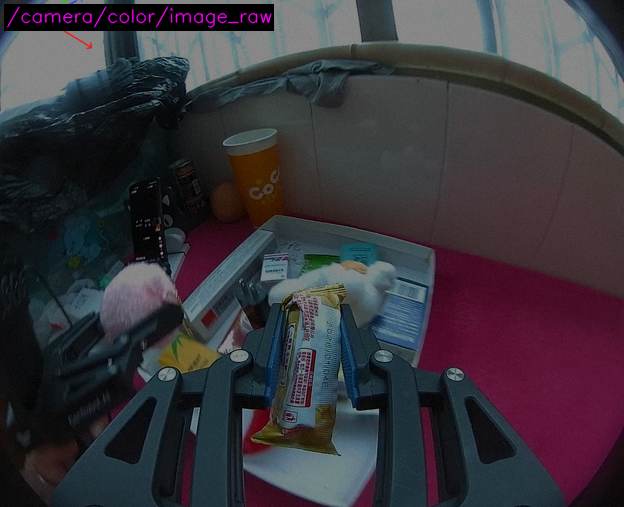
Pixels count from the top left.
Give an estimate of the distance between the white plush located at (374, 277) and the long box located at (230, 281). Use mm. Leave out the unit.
173
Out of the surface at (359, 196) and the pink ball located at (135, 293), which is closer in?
pink ball located at (135, 293)
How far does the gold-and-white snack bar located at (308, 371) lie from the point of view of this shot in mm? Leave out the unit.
88
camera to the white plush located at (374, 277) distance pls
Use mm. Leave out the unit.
192
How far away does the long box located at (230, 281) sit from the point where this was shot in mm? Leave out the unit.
280
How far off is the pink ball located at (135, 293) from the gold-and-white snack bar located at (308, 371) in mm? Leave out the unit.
122
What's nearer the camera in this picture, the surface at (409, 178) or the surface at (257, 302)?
surface at (257, 302)
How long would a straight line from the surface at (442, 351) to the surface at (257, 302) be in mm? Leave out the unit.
204
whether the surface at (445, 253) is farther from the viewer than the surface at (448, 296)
Yep.
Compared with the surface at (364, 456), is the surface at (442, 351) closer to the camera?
Nope.
